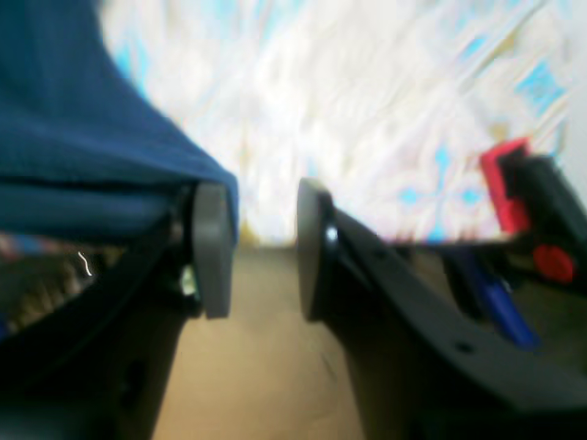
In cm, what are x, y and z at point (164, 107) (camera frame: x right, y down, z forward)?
(-7.0, -6.1, 17.4)

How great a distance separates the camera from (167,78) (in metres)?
0.172

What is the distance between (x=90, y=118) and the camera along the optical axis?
0.512ft

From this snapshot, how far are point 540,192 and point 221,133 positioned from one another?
18.8 cm

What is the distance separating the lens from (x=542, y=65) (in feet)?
0.745

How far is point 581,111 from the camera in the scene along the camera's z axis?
9.47 inches

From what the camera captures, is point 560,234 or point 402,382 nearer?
point 402,382

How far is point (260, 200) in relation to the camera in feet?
0.638

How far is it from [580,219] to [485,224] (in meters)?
0.046

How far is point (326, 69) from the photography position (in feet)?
0.632

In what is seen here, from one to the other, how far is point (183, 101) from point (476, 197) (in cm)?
18.9

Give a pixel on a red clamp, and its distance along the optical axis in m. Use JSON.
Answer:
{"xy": [513, 197], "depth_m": 0.225}

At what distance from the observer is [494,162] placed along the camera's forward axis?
22.0 centimetres

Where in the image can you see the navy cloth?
[21, 123]

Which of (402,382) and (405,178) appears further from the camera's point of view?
(405,178)

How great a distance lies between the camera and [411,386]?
63 millimetres

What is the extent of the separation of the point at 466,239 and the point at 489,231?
0.63 inches

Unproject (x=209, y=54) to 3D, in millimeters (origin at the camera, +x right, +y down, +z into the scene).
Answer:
(-45, -89, 175)
